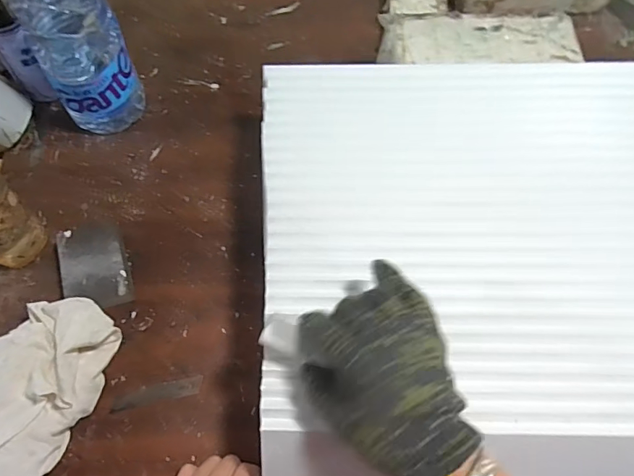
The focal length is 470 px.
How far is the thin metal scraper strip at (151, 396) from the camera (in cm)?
50.8
